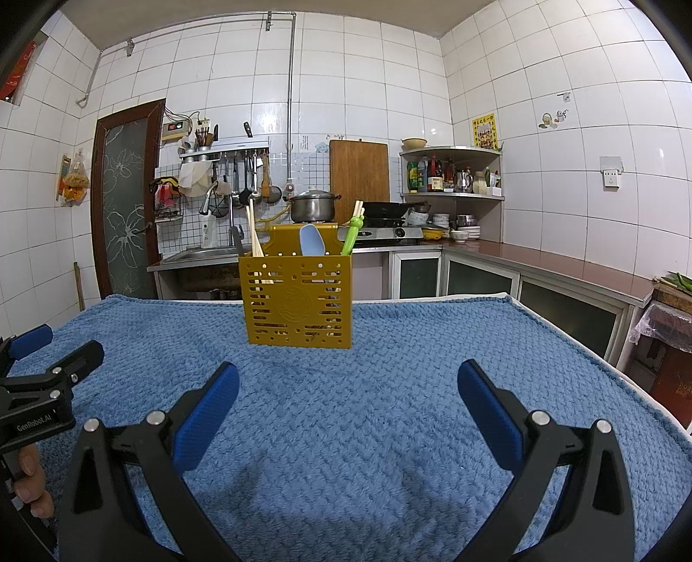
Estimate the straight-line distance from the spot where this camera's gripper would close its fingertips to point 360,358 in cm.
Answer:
21.5

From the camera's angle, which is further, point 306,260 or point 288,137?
point 288,137

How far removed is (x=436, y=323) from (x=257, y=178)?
58.48 inches

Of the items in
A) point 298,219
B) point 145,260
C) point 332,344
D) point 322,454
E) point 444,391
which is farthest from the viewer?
point 145,260

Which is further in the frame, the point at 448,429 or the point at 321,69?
the point at 321,69

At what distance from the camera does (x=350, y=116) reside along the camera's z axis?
1.632 m

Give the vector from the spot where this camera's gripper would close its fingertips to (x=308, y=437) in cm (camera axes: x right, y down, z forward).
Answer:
(-3.4, 9.7, 7.3)

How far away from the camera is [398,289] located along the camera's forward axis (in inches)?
54.55

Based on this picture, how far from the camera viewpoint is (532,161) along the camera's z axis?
1.210 meters

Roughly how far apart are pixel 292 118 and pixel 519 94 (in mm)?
1551

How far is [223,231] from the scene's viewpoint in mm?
1558

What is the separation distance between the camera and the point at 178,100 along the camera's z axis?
1250 mm

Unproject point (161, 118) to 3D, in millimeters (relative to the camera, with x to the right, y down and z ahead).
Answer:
(-1278, -1146, 1240)

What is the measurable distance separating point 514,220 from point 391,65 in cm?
154.8

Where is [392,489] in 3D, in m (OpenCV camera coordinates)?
(0.033, 0.148, 0.148)

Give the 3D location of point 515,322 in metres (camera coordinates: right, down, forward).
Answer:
(0.309, 0.071, 0.413)

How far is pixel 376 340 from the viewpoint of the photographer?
0.382m

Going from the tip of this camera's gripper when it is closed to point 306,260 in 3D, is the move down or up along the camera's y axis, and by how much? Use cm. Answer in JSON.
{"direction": "up", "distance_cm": 6.6}

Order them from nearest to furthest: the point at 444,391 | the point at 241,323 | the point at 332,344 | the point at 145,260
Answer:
the point at 444,391 < the point at 332,344 < the point at 241,323 < the point at 145,260

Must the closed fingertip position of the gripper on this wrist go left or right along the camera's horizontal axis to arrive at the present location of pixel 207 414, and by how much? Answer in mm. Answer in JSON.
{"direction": "left", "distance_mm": 46}

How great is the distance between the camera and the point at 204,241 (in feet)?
4.949

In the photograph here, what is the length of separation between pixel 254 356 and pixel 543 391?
36.7 centimetres

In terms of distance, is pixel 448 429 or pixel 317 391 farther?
pixel 317 391

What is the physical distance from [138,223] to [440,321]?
1.949 m

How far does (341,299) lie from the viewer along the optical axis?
0.344 metres

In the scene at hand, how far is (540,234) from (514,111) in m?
0.844

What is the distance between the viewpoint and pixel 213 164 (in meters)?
1.417
